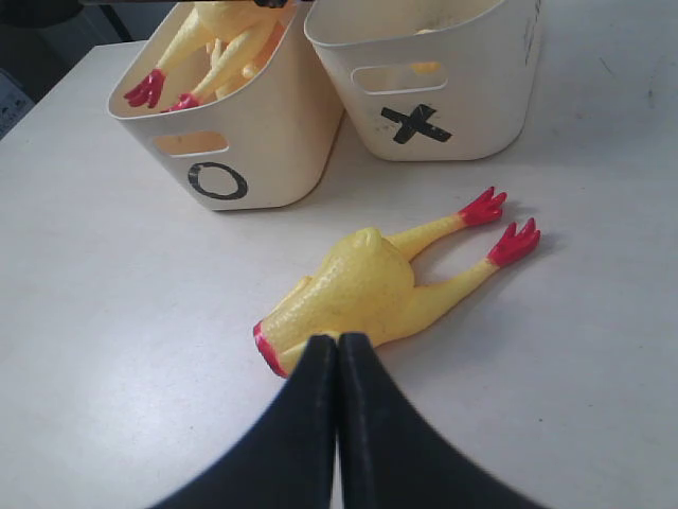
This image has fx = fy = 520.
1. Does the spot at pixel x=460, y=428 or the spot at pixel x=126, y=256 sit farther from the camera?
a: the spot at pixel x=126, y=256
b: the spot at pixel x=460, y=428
a
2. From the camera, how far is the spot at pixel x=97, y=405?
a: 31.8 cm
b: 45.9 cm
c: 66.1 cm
b
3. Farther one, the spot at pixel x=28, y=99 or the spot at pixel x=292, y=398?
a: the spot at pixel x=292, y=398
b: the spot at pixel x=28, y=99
b
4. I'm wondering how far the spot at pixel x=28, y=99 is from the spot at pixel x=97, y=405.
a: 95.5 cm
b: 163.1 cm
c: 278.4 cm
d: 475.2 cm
b
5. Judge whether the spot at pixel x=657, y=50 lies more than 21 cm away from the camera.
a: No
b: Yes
b
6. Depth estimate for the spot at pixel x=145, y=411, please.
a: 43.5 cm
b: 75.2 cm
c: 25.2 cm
a
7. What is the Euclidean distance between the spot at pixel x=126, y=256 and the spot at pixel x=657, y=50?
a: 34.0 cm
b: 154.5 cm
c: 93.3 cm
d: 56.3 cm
d
